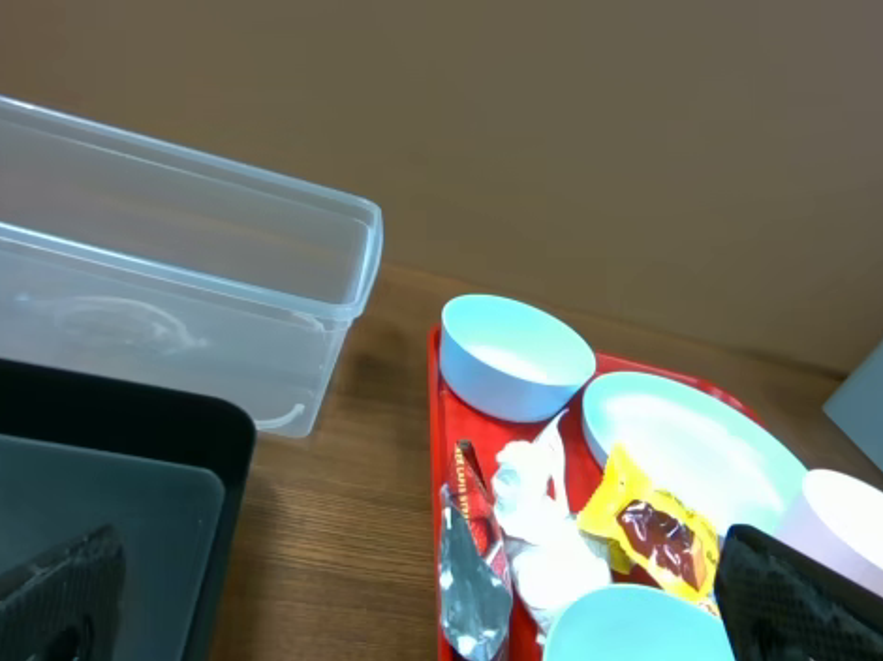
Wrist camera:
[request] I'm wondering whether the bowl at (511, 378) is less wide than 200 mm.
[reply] Yes
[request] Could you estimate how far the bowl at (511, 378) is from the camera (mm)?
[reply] 405
